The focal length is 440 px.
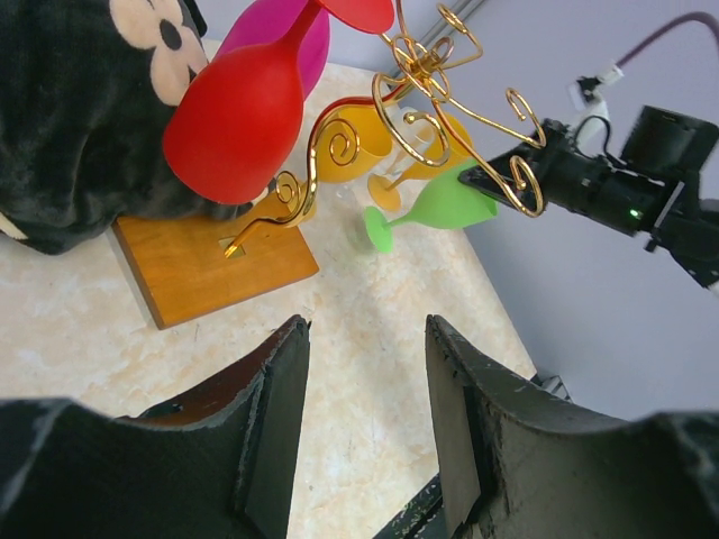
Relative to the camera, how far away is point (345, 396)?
53.9 centimetres

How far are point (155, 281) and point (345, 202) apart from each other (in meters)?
0.334

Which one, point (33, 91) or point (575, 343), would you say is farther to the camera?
point (575, 343)

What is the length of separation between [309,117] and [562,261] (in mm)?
534

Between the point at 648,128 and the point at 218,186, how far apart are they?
37.6cm

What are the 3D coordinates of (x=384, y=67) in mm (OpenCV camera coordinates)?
(42, -435, 939)

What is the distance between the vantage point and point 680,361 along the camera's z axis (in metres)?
0.736

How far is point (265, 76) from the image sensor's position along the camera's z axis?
0.833 ft

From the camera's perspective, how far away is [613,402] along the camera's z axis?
823 millimetres

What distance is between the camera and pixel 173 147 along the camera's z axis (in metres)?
0.296

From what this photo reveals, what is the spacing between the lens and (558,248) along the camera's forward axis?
2.730ft

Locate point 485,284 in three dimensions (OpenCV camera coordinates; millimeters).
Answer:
(236, 28, 861)

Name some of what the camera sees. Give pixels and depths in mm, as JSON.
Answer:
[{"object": "rack", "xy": [297, 210], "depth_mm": 413}]

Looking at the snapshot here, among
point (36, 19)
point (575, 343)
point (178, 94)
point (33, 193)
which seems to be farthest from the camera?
point (575, 343)

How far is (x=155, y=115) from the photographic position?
1.155 feet

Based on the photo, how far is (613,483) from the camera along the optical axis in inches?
1.65

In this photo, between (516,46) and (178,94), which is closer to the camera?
(178,94)

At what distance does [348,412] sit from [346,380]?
0.040 m
